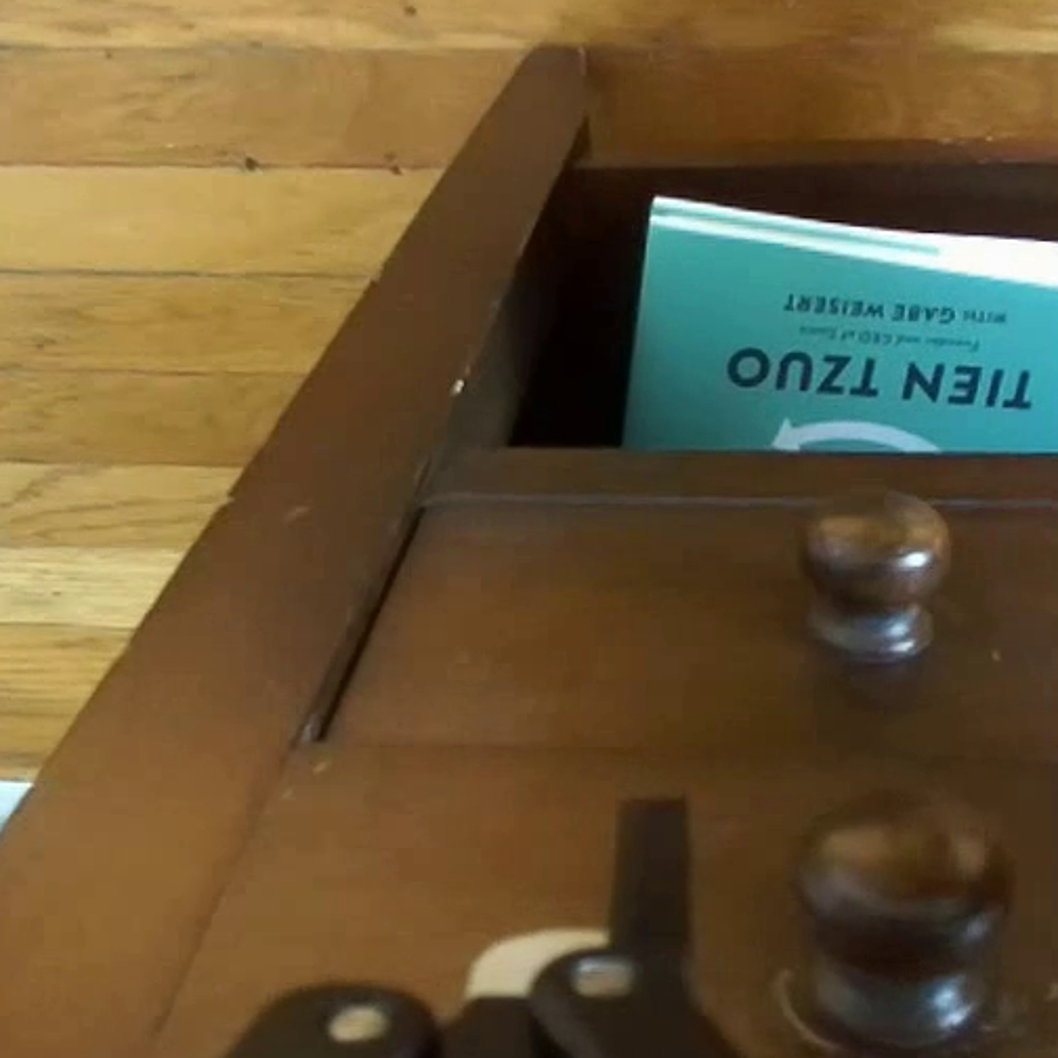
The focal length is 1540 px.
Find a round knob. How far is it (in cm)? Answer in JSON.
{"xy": [876, 532], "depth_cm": 27.1}
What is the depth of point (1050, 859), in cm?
22.0
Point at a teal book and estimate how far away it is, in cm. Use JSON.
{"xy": [840, 336], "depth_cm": 51.3}
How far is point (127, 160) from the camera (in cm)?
74.2
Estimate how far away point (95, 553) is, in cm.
86.9
